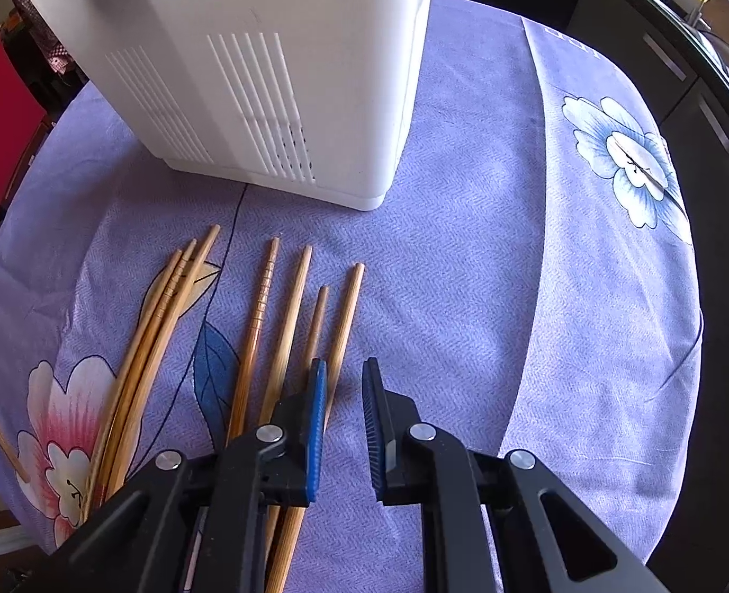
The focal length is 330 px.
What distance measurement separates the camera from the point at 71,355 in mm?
129

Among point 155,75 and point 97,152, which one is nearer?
point 155,75

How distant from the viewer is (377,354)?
0.442 ft

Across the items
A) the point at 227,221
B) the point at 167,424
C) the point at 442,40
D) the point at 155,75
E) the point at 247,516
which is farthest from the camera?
the point at 442,40

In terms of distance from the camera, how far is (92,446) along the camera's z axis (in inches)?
4.64

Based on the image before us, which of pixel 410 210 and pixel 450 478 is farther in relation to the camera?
pixel 410 210

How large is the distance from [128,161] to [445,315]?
0.712ft

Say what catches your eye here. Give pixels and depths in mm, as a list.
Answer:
- holder (263,65): 72 mm

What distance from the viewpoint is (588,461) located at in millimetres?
121

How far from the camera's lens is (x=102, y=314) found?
0.14 metres

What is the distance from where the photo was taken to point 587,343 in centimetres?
13.7

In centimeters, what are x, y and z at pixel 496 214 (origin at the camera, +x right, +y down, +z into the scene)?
(6.8, -4.1, 15.4)

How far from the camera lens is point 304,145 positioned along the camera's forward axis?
0.11m

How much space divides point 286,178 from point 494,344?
0.390 ft

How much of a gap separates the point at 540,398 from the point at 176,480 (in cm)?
14.4

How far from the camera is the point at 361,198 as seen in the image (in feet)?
0.45

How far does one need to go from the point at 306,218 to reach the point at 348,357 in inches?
2.65

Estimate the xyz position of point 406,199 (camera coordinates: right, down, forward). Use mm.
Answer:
(21, -47, 154)
